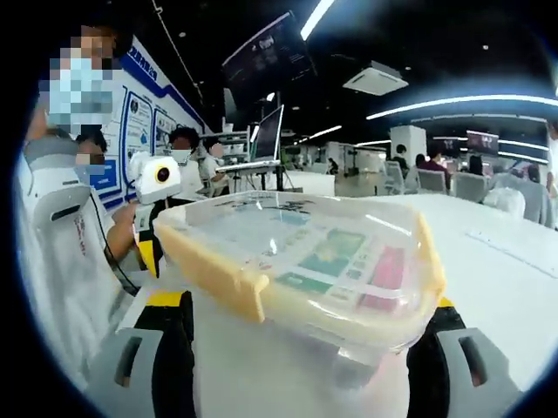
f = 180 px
Looking through the camera, the spot at pixel (348, 61) is about 2.30 metres away.
Looking through the camera, the spot at pixel (239, 145) is about 4.69 metres away.
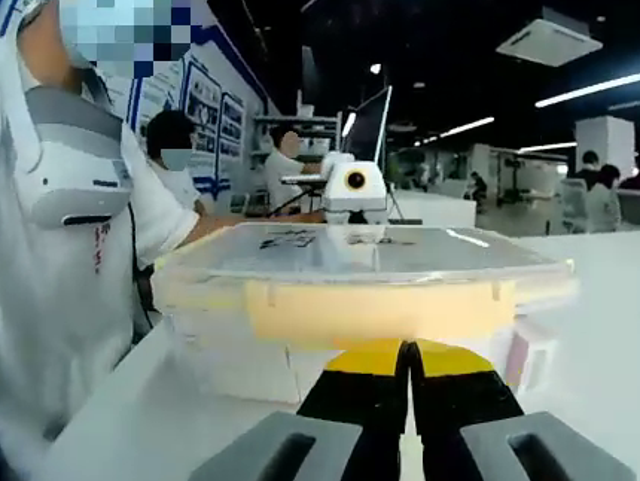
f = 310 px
Looking through the camera, the spot at pixel (633, 320) is about 0.20 metres away.
Looking through the camera, the spot at pixel (258, 362) is about 0.16 metres away.
